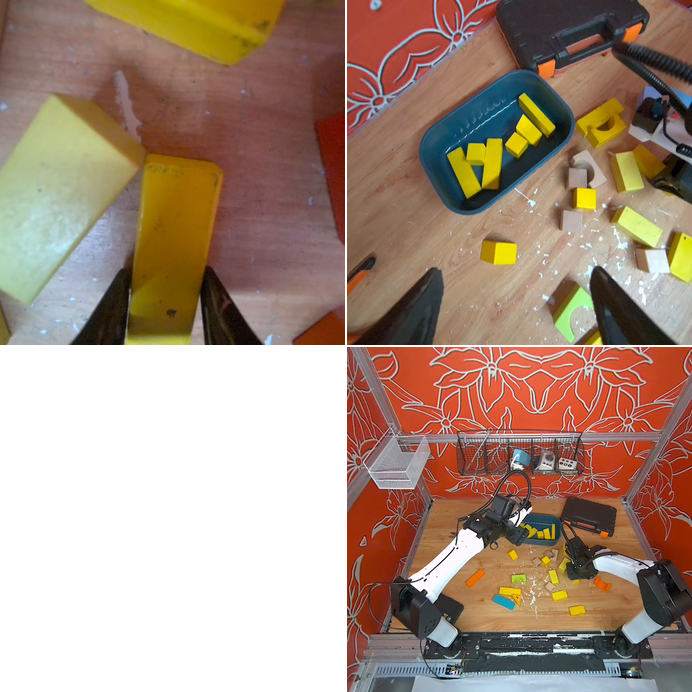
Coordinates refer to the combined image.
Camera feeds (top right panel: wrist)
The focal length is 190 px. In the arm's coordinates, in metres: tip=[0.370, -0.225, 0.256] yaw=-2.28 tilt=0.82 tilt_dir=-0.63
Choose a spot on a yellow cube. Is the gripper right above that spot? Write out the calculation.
Yellow cube: pixel (498, 252)
Where the gripper would land: (526, 252)
Error right in the picture ≈ -0.044 m
Error up in the picture ≈ 0.002 m
Picture right, in the arm's axes = (cos(yaw), sin(yaw)) = (cos(-2.28), sin(-2.28)) = (-0.651, -0.759)
Picture up, in the arm's axes = (-sin(yaw), cos(yaw)) = (0.759, -0.651)
Move = error right × picture right + error up × picture up = -0.044 × (-0.651, -0.759) + 0.002 × (0.759, -0.651) = (0.030, 0.032) m
Goal = tip + move = (0.370, -0.225) + (0.030, 0.032) = (0.400, -0.193) m
Distance to move = √(0.030² + 0.032²) = 0.044 m
Lined up (within 0.02 m)? 0.044 ≥ 0.02, so no
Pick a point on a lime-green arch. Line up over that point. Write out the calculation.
Lime-green arch: pixel (571, 311)
Where the gripper would land: (526, 252)
Error right in the picture ≈ 0.059 m
Error up in the picture ≈ -0.068 m
Picture right, in the arm's axes = (cos(yaw), sin(yaw)) = (cos(-2.28), sin(-2.28)) = (-0.651, -0.759)
Picture up, in the arm's axes = (-sin(yaw), cos(yaw)) = (0.759, -0.651)
Move = error right × picture right + error up × picture up = 0.059 × (-0.651, -0.759) + (-0.068) × (0.759, -0.651) = (-0.090, -0.001) m
Goal = tip + move = (0.370, -0.225) + (-0.090, -0.001) = (0.280, -0.226) m
Distance to move = √((-0.090)² + (-0.001)²) = 0.090 m
Lined up to begin with (within 0.02 m)? 0.090 ≥ 0.02, so no
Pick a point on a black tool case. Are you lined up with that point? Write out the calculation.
Black tool case: pixel (548, 27)
Where the gripper would land: (526, 252)
Error right in the picture ≈ 0.053 m
Error up in the picture ≈ 0.384 m
Picture right, in the arm's axes = (cos(yaw), sin(yaw)) = (cos(-2.28), sin(-2.28)) = (-0.651, -0.759)
Picture up, in the arm's axes = (-sin(yaw), cos(yaw)) = (0.759, -0.651)
Move = error right × picture right + error up × picture up = 0.053 × (-0.651, -0.759) + 0.384 × (0.759, -0.651) = (0.257, -0.290) m
Goal = tip + move = (0.370, -0.225) + (0.257, -0.290) = (0.627, -0.515) m
Distance to move = √(0.257² + (-0.290)²) = 0.387 m
Lined up (within 0.02 m)? 0.387 ≥ 0.02, so no
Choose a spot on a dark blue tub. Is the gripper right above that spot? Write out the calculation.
Dark blue tub: pixel (463, 119)
Where the gripper would land: (526, 252)
Error right in the picture ≈ -0.113 m
Error up in the picture ≈ 0.214 m
Picture right, in the arm's axes = (cos(yaw), sin(yaw)) = (cos(-2.28), sin(-2.28)) = (-0.651, -0.759)
Picture up, in the arm's axes = (-sin(yaw), cos(yaw)) = (0.759, -0.651)
Move = error right × picture right + error up × picture up = -0.113 × (-0.651, -0.759) + 0.214 × (0.759, -0.651) = (0.236, -0.054) m
Goal = tip + move = (0.370, -0.225) + (0.236, -0.054) = (0.606, -0.279) m
Distance to move = √(0.236² + (-0.054)²) = 0.242 m
Lined up (within 0.02 m)? 0.242 ≥ 0.02, so no
